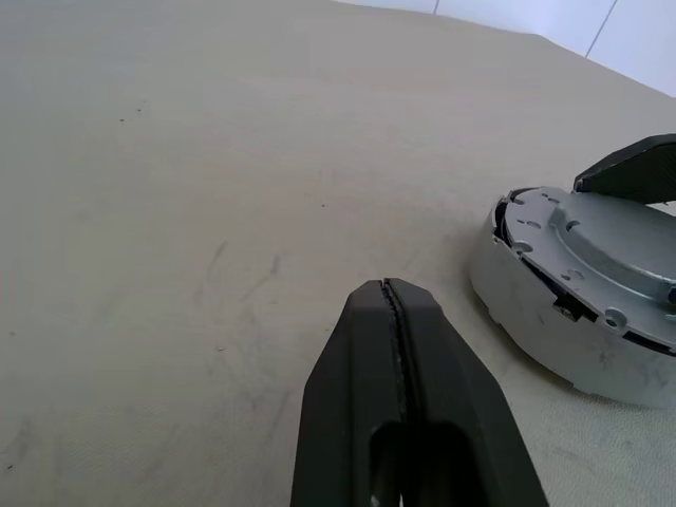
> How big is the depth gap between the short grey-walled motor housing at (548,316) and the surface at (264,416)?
2.4 cm.
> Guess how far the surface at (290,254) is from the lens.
16.5 cm.
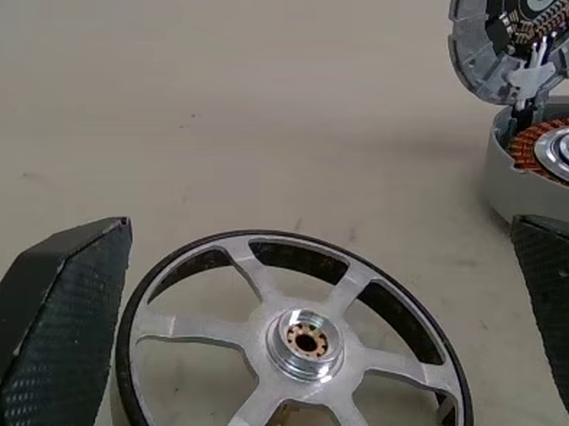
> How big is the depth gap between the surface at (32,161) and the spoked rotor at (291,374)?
13.6 cm.
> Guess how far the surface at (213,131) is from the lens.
29.0 cm.
